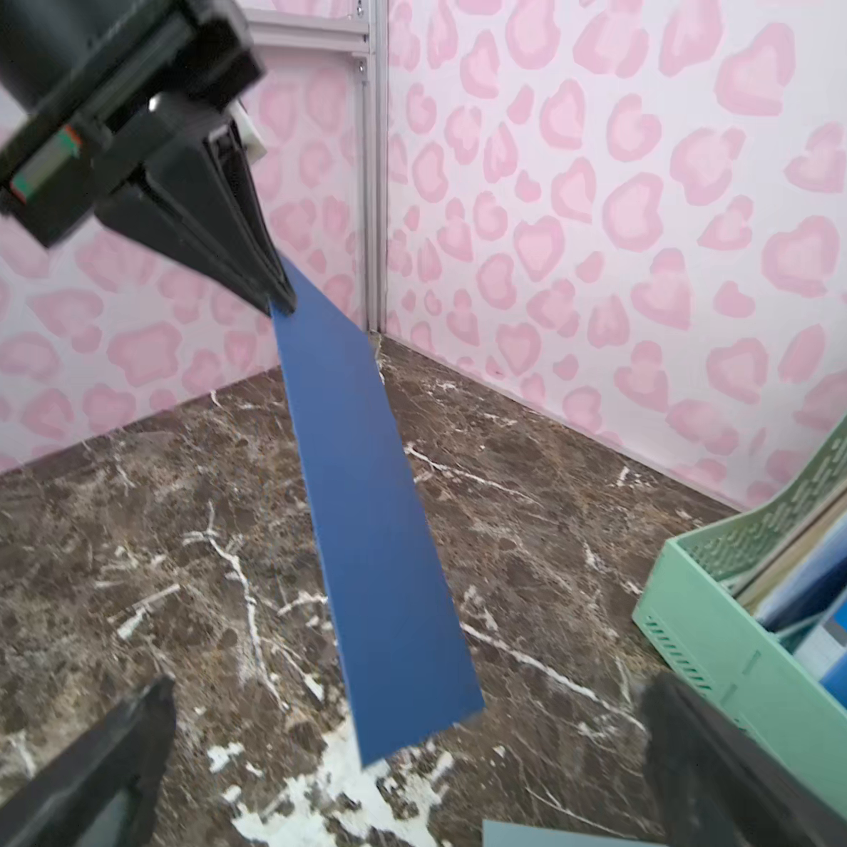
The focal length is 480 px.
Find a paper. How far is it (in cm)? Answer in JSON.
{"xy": [401, 643], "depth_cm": 16.8}
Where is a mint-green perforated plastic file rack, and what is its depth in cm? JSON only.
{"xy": [724, 666], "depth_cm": 32.6}
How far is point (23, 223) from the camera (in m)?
0.164
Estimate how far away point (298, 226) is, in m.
0.716
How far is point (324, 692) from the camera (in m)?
0.351
